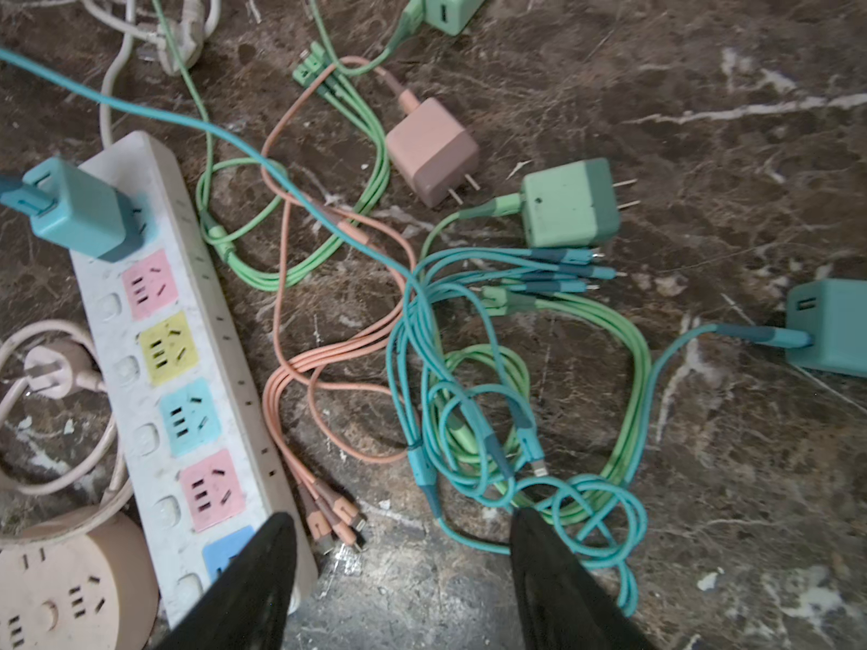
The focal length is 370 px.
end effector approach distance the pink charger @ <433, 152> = 6.7in
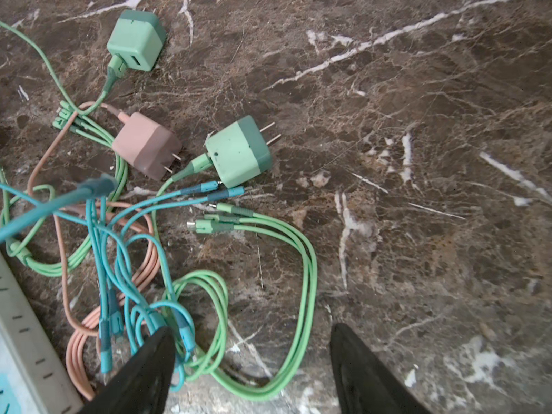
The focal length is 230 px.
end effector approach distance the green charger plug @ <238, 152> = 4.7in
